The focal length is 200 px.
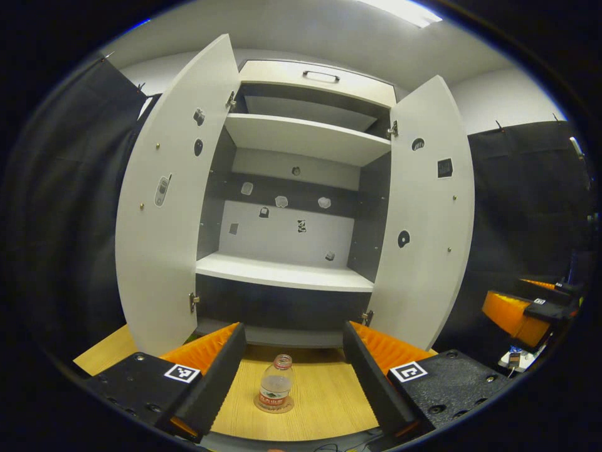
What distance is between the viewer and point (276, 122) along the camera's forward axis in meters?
0.483

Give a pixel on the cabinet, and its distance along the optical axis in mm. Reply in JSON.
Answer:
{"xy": [297, 207], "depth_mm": 753}

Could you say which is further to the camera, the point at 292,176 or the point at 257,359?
the point at 292,176

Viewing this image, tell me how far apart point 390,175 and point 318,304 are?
1.900 feet

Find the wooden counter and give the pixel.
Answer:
(335,402)

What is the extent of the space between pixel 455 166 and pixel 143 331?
0.595m

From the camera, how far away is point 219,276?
44.5cm

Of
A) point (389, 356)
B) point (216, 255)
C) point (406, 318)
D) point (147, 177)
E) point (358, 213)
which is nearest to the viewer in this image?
point (389, 356)

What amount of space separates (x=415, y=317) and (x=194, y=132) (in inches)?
22.91

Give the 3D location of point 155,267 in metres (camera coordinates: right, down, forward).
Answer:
(-0.234, 0.075, 0.255)

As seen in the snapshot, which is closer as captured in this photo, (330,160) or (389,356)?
(389,356)

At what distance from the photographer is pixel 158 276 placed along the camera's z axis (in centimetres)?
26.2

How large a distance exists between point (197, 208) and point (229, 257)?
27.8 centimetres

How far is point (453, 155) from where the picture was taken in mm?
258

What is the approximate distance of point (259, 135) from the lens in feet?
1.936

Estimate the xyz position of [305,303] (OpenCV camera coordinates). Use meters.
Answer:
(0.020, 0.337, 0.718)

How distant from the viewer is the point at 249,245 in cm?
73.7

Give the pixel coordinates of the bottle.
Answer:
(276, 383)

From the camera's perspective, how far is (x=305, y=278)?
518 millimetres

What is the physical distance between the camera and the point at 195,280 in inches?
17.02
